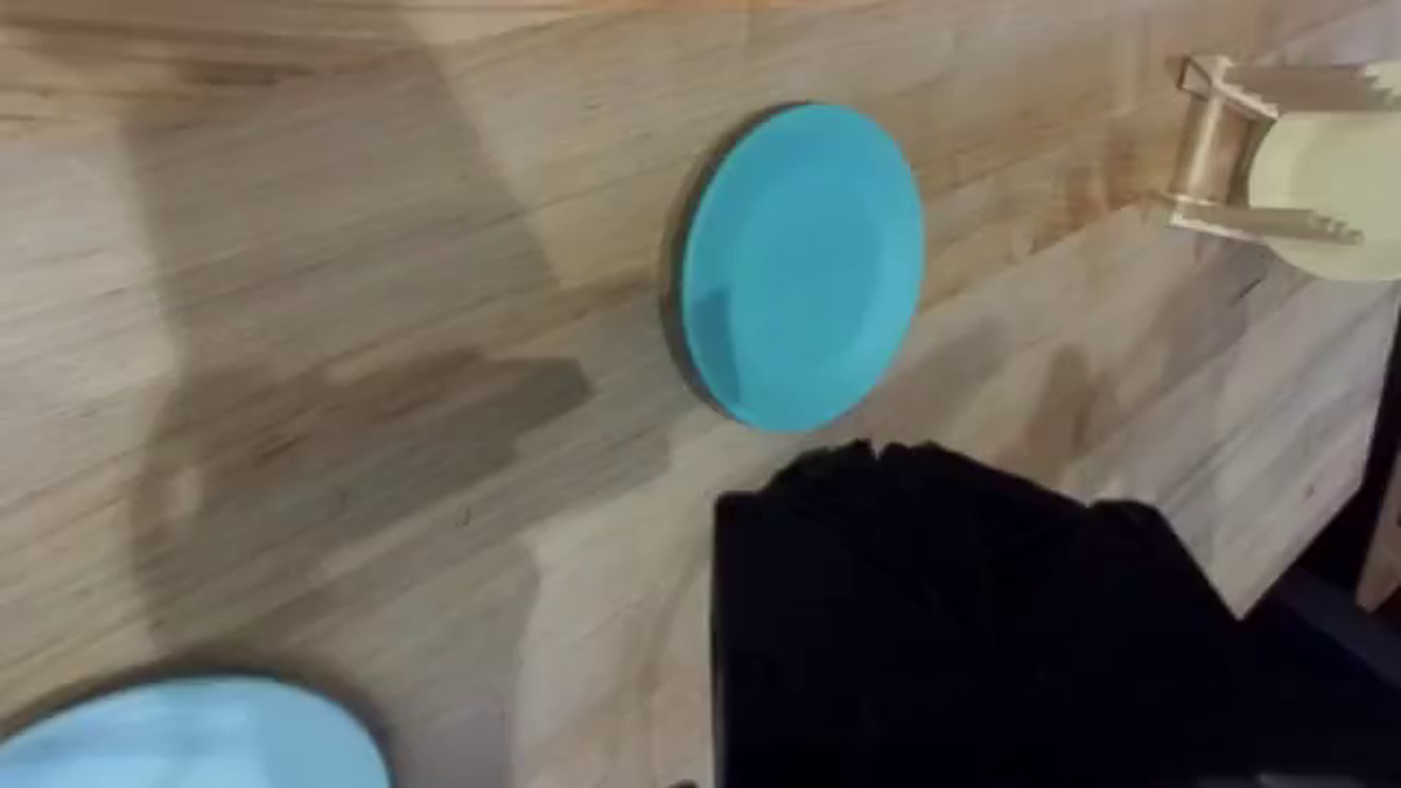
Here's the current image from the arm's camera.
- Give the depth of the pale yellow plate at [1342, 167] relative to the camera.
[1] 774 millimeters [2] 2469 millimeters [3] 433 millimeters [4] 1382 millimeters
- [3]
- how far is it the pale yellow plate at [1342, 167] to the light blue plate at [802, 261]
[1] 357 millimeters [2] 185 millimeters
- [1]
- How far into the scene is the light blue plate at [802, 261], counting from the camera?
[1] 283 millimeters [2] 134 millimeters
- [1]
